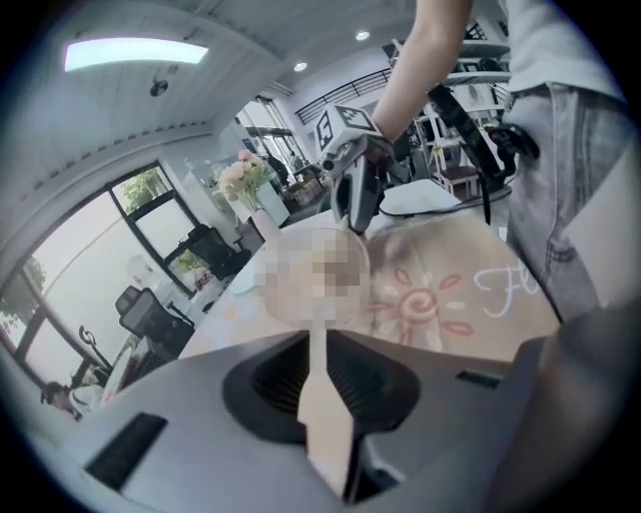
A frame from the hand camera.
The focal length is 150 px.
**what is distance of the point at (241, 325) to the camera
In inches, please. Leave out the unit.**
9.6

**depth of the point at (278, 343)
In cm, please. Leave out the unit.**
8.2

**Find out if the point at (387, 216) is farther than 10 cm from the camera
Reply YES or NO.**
YES.

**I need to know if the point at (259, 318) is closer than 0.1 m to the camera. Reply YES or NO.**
NO.

